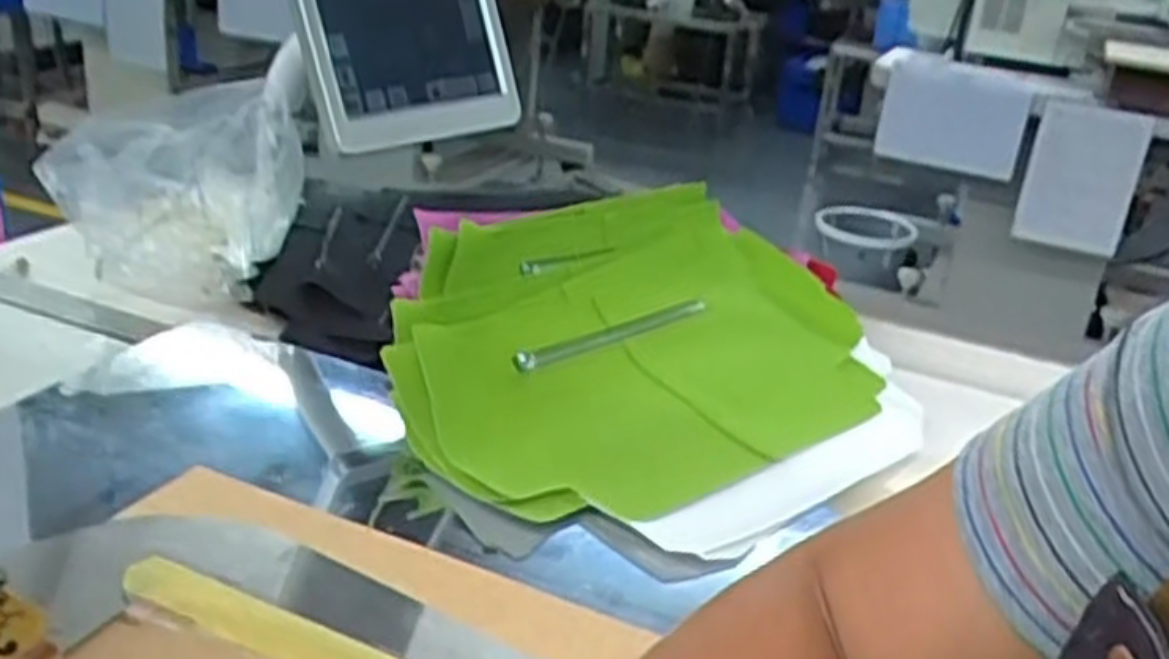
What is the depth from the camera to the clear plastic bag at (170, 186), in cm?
80.1
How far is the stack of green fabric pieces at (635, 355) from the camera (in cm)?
67.3
